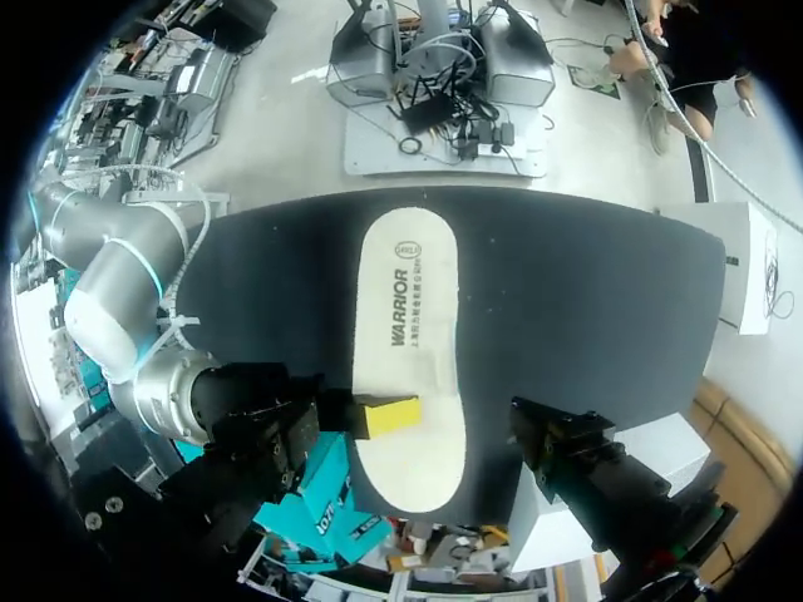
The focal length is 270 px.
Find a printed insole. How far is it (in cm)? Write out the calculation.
Position in the image: (414, 464)
Opposite edges: (354, 363), (454, 358)
Span in the image = √((454 − 354)² + (363 − 358)²) = 100 px
Physical span ≈ 6.8 cm
Depth = focal length × physical span / span in the image = 270 × 6.8 / 100 = 18.4 cm
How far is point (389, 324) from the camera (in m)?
0.175
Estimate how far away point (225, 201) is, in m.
1.102
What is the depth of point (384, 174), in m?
0.967
